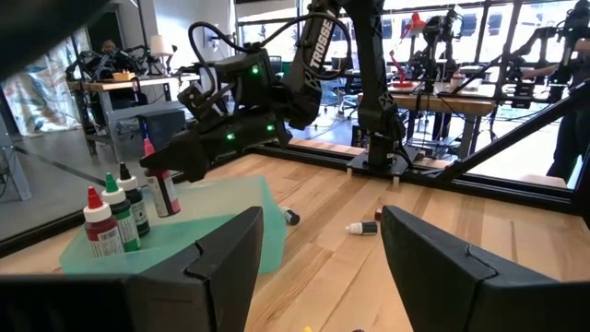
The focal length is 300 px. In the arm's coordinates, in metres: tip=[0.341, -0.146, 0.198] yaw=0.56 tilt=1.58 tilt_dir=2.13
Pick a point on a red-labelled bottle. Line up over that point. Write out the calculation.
Red-labelled bottle: pixel (103, 234)
Going straight down, the gripper lands: below the image
Offset right in the image ≈ -0.239 m
Offset up in the image ≈ 0.217 m
Image right, in the arm's axes = (cos(yaw), sin(yaw)) = (cos(0.56), sin(0.56)) = (0.847, 0.531)
Image up, in the arm's axes = (-sin(yaw), cos(yaw)) = (-0.531, 0.847)
Move = offset right * image right + offset up * image up = -0.239 * (0.847, 0.531) + 0.217 * (-0.531, 0.847) = (-0.318, 0.057) m
Target = tip + move = (0.341, -0.146) + (-0.318, 0.057) = (0.023, -0.089) m
Length of the move = sqrt((-0.318)^2 + 0.057^2) = 0.323 m
Lined up already (within 0.02 m)? 0.323 >= 0.02, so no
